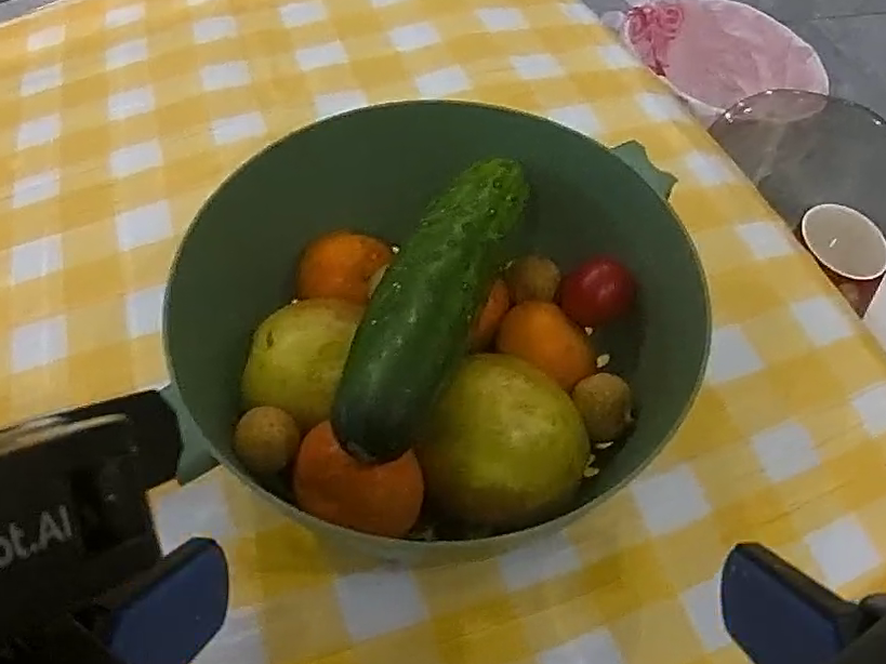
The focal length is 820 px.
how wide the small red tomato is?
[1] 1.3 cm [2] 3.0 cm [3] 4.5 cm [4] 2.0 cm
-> [2] 3.0 cm
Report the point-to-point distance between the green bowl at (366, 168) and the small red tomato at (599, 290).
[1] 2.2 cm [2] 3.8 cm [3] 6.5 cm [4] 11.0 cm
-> [4] 11.0 cm
